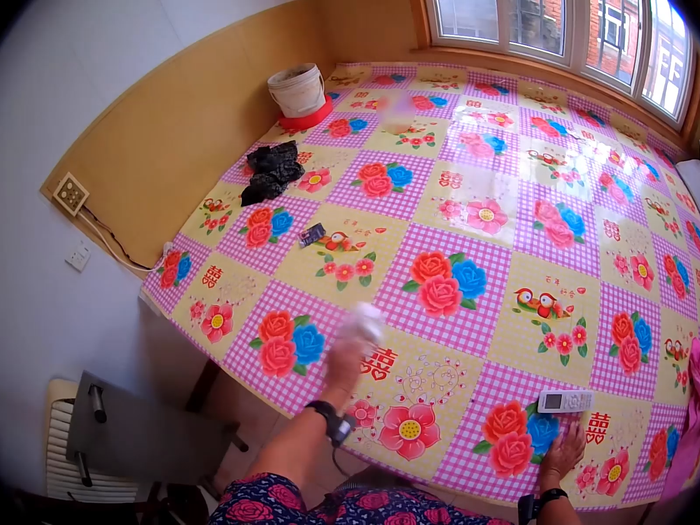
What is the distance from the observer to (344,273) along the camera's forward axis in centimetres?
73.1

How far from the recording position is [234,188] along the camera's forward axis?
109.5 cm

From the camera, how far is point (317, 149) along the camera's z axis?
107.4 centimetres

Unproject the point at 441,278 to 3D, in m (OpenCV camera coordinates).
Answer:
(0.232, 0.040, 0.657)

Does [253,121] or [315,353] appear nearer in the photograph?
[315,353]

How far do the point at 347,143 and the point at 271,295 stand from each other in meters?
0.717

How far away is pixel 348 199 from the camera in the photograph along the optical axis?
0.874 meters

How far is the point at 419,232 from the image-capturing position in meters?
0.741

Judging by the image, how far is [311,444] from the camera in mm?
363

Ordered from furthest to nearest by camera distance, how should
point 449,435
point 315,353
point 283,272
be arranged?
point 283,272, point 315,353, point 449,435

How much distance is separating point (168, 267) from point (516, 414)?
4.147 feet

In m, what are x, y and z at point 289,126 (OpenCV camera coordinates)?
(-0.317, -0.717, 1.265)

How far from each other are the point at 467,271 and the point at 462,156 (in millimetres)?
481

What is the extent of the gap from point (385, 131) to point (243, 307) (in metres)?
0.895

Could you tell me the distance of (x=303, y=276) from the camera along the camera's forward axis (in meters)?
0.758

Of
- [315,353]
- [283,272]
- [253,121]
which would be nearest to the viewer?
[315,353]

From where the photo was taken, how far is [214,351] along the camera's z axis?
27.29 inches

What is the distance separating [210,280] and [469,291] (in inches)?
31.78

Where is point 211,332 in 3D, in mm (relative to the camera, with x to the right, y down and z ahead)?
(-427, 216, 730)

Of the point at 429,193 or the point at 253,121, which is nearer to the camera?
the point at 429,193

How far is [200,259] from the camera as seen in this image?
0.902m

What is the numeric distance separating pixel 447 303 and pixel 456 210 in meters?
0.295
